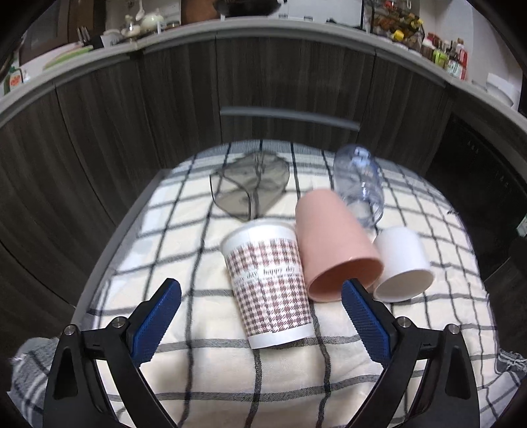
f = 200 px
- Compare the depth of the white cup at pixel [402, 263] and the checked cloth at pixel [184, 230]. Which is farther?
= checked cloth
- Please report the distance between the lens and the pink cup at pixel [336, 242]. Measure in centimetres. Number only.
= 15.7
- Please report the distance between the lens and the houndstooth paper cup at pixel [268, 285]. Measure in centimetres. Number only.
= 14.0
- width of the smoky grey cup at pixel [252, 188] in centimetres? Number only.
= 11.1
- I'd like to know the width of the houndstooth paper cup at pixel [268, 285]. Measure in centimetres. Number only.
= 5.8
